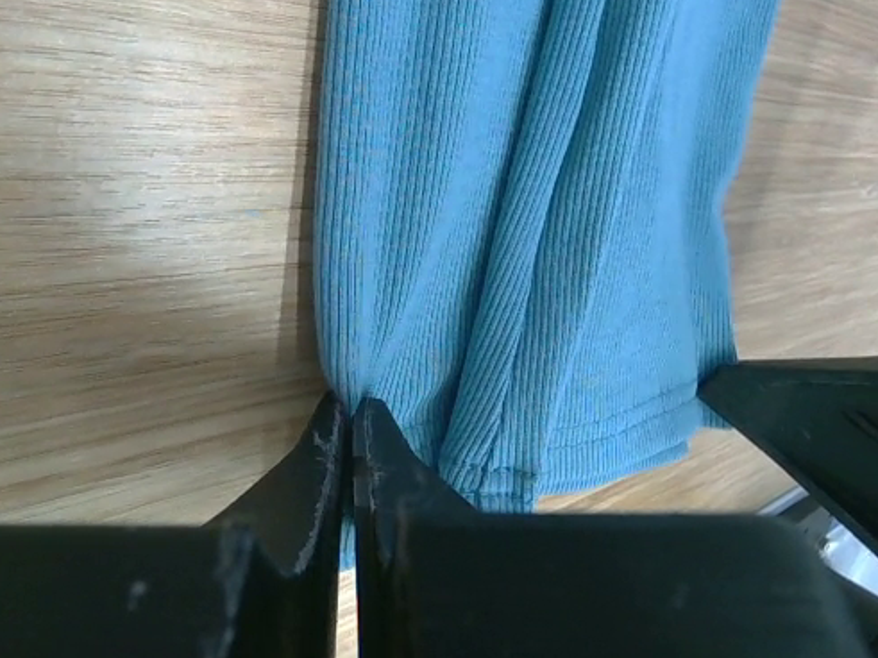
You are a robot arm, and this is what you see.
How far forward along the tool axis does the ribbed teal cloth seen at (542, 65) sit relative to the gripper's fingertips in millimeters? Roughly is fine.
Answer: Approximately 54 millimeters
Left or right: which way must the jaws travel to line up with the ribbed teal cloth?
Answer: Right
